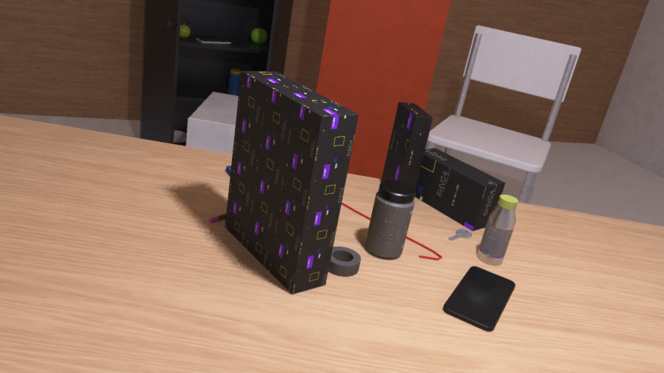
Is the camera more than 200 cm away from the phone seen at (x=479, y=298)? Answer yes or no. No
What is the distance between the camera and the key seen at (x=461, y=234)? 101.8 cm
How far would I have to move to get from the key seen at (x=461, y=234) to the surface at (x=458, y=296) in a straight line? 22.0 cm
